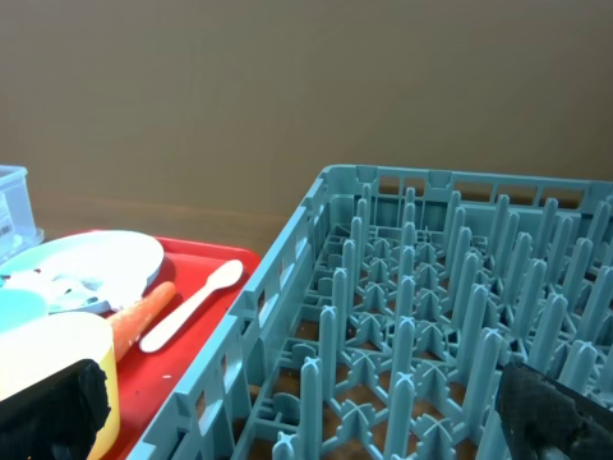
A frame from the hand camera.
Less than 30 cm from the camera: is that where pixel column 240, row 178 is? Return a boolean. False
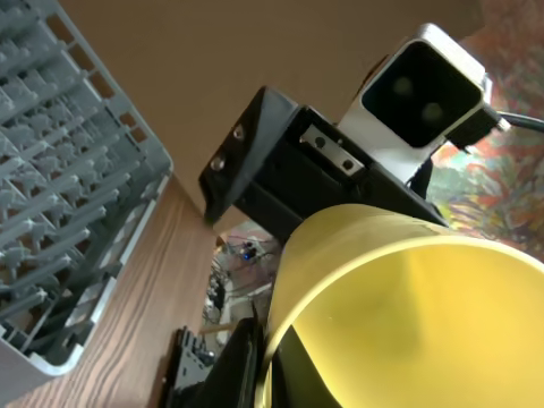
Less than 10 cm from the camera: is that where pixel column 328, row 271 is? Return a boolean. True
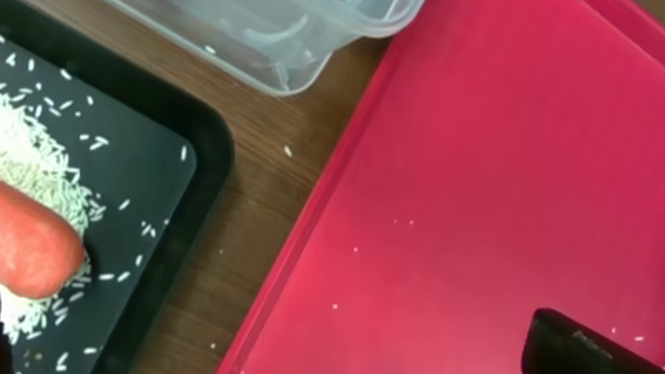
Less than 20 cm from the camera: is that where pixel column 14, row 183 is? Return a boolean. False
